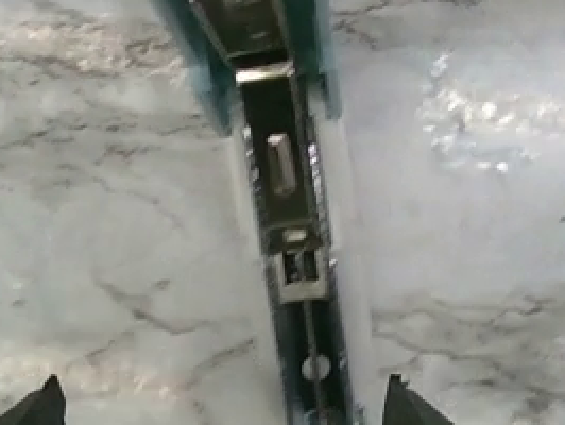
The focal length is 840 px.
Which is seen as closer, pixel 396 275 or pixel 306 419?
pixel 306 419

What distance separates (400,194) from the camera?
21.6 centimetres

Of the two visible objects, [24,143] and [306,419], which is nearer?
[306,419]

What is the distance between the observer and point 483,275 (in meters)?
0.216

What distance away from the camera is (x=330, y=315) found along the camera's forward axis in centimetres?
19.4

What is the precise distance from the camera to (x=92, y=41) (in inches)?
8.59

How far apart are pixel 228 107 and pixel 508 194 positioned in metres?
0.079

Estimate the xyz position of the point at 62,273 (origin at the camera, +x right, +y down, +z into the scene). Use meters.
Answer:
(-0.059, 0.016, 0.222)

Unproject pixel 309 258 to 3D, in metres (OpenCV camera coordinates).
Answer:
(0.006, 0.011, 0.191)

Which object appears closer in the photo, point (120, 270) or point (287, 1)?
point (287, 1)

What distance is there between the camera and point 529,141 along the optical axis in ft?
0.701

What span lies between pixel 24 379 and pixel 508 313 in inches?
5.18

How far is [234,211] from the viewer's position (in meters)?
0.219

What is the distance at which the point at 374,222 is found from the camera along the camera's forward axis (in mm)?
217

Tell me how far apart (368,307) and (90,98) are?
0.090m

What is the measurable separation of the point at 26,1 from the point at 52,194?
1.95 inches

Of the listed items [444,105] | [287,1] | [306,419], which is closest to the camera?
[287,1]

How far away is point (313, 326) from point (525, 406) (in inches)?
2.62

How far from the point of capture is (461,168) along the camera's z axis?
0.706 feet

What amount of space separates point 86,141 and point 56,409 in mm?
99

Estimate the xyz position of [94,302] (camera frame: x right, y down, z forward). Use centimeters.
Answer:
(-5.1, 2.4, 22.2)

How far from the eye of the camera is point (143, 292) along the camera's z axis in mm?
221

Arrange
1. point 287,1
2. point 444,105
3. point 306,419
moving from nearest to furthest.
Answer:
point 287,1 < point 306,419 < point 444,105
